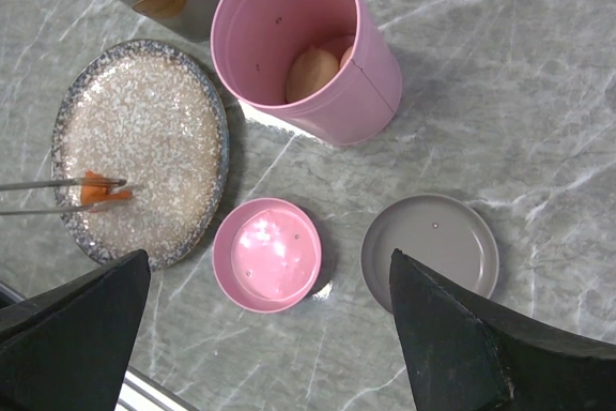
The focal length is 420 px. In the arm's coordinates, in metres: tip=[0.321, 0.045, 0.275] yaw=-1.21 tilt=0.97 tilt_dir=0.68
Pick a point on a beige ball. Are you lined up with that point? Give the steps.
Beige ball: at (314, 66)
Spot straight below the gripper: (396, 234)
Offset right in the picture: about -0.064 m
Offset up in the picture: about 0.149 m
Picture right, in the arm's axes = (cos(yaw), sin(yaw)) = (cos(-1.21), sin(-1.21)) = (0.353, -0.936)
Picture up, in the arm's axes = (-sin(yaw), cos(yaw)) = (0.936, 0.353)
Move = offset right * picture right + offset up * picture up = -0.064 * (0.353, -0.936) + 0.149 * (0.936, 0.353) = (0.117, 0.113) m
Target = tip + move = (0.321, 0.045) + (0.117, 0.113) = (0.438, 0.158) m
Distance to move = sqrt(0.117^2 + 0.113^2) = 0.163 m
Lined up (within 0.02 m)? 0.163 >= 0.02, so no
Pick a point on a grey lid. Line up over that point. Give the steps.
Grey lid: at (436, 229)
Spot straight below the gripper: (396, 234)
Offset right in the picture: about 0.034 m
Offset up in the picture: about 0.004 m
Picture right, in the arm's axes = (cos(yaw), sin(yaw)) = (cos(-1.21), sin(-1.21)) = (0.353, -0.936)
Picture up, in the arm's axes = (-sin(yaw), cos(yaw)) = (0.936, 0.353)
Move = offset right * picture right + offset up * picture up = 0.034 * (0.353, -0.936) + 0.004 * (0.936, 0.353) = (0.016, -0.030) m
Target = tip + move = (0.321, 0.045) + (0.016, -0.030) = (0.337, 0.015) m
Distance to move = sqrt(0.016^2 + (-0.030)^2) = 0.034 m
Lined up to begin with (within 0.02 m)? 0.034 >= 0.02, so no
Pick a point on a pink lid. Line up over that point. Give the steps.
Pink lid: at (267, 245)
Spot straight below the gripper: (396, 234)
Offset right in the picture: about -0.129 m
Offset up in the picture: about -0.014 m
Picture right, in the arm's axes = (cos(yaw), sin(yaw)) = (cos(-1.21), sin(-1.21)) = (0.353, -0.936)
Picture up, in the arm's axes = (-sin(yaw), cos(yaw)) = (0.936, 0.353)
Move = offset right * picture right + offset up * picture up = -0.129 * (0.353, -0.936) + (-0.014) * (0.936, 0.353) = (-0.059, 0.116) m
Target = tip + move = (0.321, 0.045) + (-0.059, 0.116) = (0.262, 0.161) m
Distance to move = sqrt((-0.059)^2 + 0.116^2) = 0.130 m
Lined up to begin with (within 0.02 m)? 0.130 >= 0.02, so no
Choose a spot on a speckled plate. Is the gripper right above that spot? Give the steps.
Speckled plate: at (141, 117)
Spot straight below the gripper: (396, 234)
Offset right in the picture: about -0.298 m
Offset up in the picture: about 0.135 m
Picture right, in the arm's axes = (cos(yaw), sin(yaw)) = (cos(-1.21), sin(-1.21)) = (0.353, -0.936)
Picture up, in the arm's axes = (-sin(yaw), cos(yaw)) = (0.936, 0.353)
Move = offset right * picture right + offset up * picture up = -0.298 * (0.353, -0.936) + 0.135 * (0.936, 0.353) = (0.021, 0.327) m
Target = tip + move = (0.321, 0.045) + (0.021, 0.327) = (0.342, 0.372) m
Distance to move = sqrt(0.021^2 + 0.327^2) = 0.328 m
Lined up (within 0.02 m)? 0.328 >= 0.02, so no
